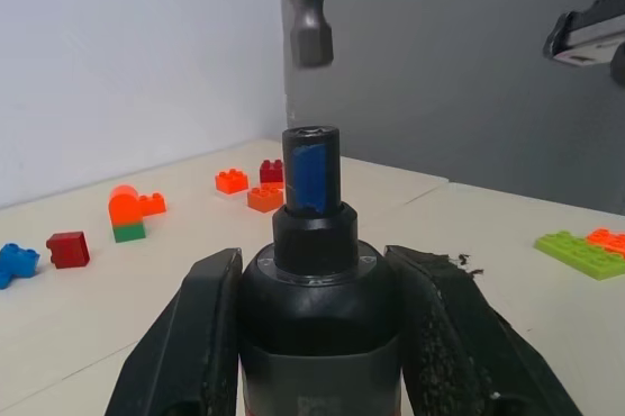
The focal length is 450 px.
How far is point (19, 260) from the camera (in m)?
0.402
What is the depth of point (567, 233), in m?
0.400
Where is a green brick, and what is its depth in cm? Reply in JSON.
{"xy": [132, 232], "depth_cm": 46.8}
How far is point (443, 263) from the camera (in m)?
0.081
